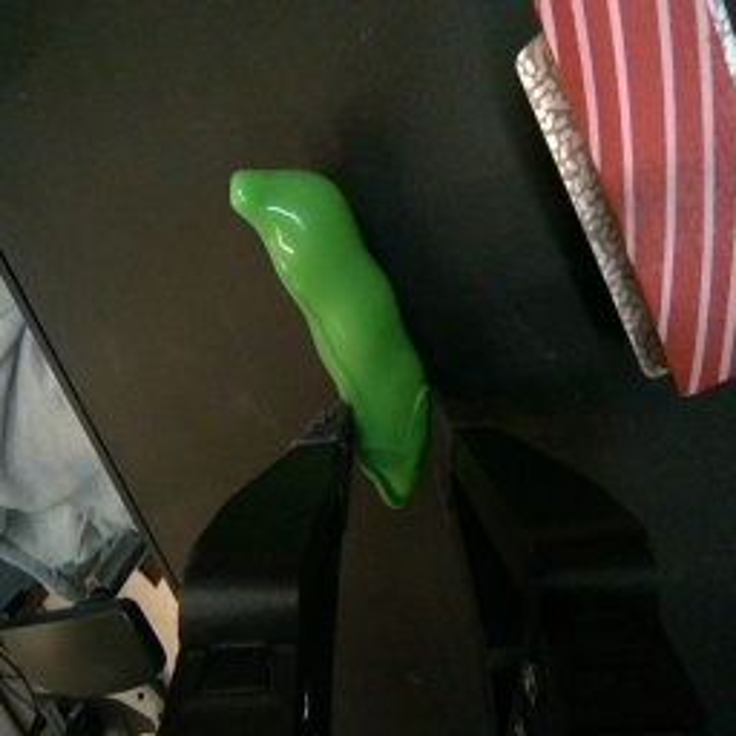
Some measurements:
**Q: distance between the pea near (346, 303) and the spot at (349, 257), in millimeters?**
The 3D distance between the pea near (346, 303) and the spot at (349, 257) comes to 9 mm.

**If I drew a straight line from the spot at (564, 119) to the spot at (375, 280), how long would it be, in millimeters?**
Measured point to point, the spot at (564, 119) and the spot at (375, 280) are 54 mm apart.

**Where in the image can you see the salmon sushi?**
(648, 173)

**Depth of the spot at (395, 579) from the viewer, in millimeters?**
Relative to the camera, the spot at (395, 579) sits at a depth of 172 mm.

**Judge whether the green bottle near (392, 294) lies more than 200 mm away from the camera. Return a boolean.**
There isn't a green bottle in this view.

